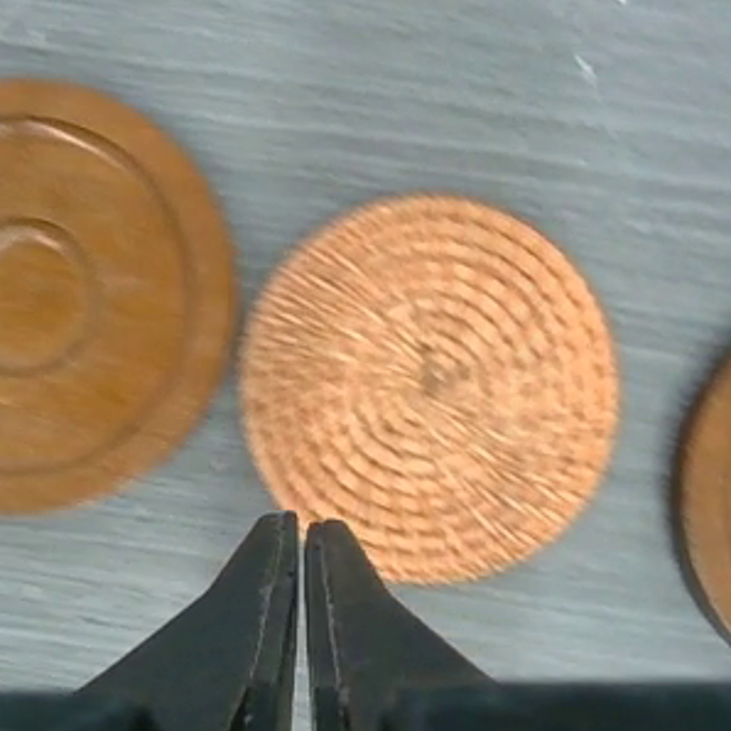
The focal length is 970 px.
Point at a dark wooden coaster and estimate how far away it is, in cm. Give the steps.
Pixel: (23, 266)
Opposite edges: (22, 82), (22, 511)
Span in pixels = 511 - 82 = 429 px
Real span ≈ 10.7 cm
Depth = focal length * real span / span in pixels = 970 * 10.7 / 429 = 24.2 cm
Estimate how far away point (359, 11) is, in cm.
25.2
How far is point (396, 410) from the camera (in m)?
0.246
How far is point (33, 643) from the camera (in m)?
0.251
